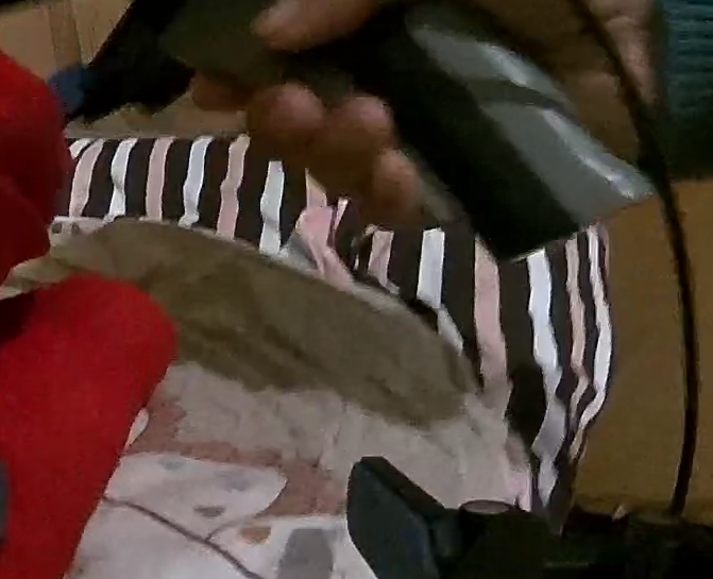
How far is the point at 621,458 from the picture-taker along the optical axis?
806 mm

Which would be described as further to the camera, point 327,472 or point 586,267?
point 586,267

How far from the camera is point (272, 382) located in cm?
24.6

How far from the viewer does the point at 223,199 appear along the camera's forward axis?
0.476 m

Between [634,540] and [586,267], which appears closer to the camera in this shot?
[634,540]

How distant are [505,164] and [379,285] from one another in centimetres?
23.2

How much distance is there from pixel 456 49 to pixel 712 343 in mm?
668

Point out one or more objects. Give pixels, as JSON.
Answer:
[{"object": "bedspread", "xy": [255, 543]}]

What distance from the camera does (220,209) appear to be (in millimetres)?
471

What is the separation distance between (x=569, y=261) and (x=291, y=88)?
0.301 meters

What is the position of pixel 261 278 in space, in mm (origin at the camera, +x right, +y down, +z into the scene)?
(-37, -4, 311)

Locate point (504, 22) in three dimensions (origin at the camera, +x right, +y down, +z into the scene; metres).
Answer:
(0.038, -0.063, 0.181)

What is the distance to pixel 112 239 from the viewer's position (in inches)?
13.92

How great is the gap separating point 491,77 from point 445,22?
0.017 metres

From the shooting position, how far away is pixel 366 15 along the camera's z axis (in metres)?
0.170

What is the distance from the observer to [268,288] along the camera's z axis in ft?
1.000

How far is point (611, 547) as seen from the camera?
100 millimetres

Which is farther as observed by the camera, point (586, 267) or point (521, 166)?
point (586, 267)
